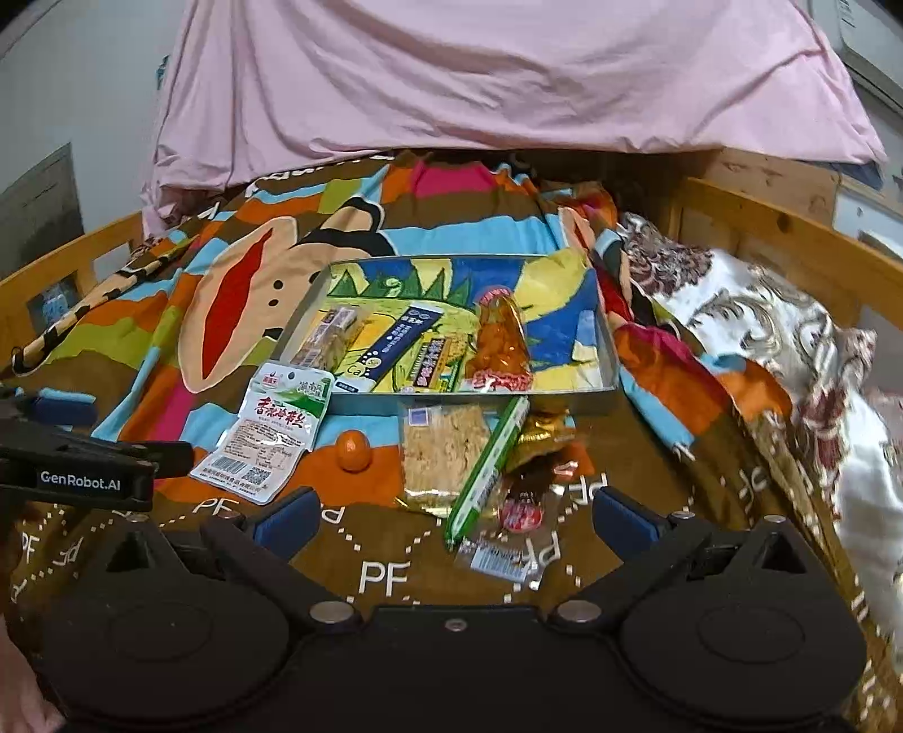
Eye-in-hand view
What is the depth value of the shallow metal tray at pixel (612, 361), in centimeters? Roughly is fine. Around 38 cm
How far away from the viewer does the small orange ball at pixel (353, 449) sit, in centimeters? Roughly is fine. Around 34 cm
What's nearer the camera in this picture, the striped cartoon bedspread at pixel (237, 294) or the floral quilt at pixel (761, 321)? The floral quilt
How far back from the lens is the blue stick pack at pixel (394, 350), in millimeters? Around 458 mm
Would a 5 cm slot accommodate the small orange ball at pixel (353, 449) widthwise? Yes
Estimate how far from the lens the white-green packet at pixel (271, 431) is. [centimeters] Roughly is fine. Around 37 cm
